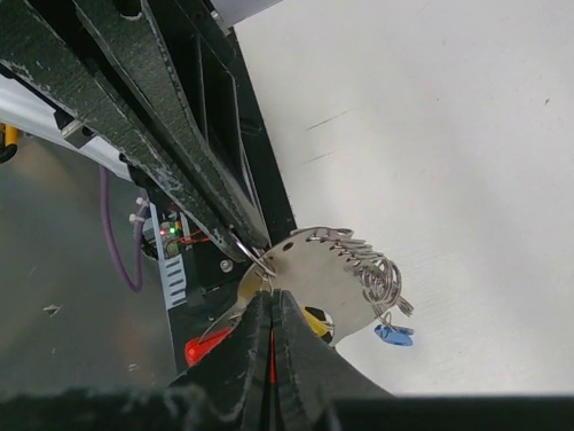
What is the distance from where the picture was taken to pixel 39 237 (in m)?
0.628

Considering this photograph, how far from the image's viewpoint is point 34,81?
0.474 ft

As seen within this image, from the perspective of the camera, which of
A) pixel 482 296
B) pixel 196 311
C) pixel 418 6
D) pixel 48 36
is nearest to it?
pixel 48 36

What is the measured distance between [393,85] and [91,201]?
393 millimetres

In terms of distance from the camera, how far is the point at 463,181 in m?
0.480

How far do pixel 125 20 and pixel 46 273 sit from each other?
539 millimetres

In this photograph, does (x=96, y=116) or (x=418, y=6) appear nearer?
(x=96, y=116)

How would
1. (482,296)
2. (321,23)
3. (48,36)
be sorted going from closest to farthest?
(48,36) < (482,296) < (321,23)

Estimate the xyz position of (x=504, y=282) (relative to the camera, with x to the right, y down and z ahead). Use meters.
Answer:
(0.189, 0.059, 0.431)

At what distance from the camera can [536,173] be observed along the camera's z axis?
461 millimetres

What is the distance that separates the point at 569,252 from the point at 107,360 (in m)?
0.467

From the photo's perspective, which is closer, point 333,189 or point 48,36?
point 48,36

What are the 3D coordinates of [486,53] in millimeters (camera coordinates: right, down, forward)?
(208, -169, 529)

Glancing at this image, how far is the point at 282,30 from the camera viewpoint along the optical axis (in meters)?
0.635

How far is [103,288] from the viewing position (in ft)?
1.851

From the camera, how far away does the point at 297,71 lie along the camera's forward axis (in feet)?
1.969

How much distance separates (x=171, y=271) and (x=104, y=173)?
0.175m

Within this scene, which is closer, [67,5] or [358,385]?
[358,385]

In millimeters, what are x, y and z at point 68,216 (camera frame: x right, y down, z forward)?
(-280, 1, 625)

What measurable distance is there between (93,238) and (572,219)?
513mm

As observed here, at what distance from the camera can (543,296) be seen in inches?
16.40

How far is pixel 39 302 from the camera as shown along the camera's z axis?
1.925 feet

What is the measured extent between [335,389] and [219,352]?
0.027 meters
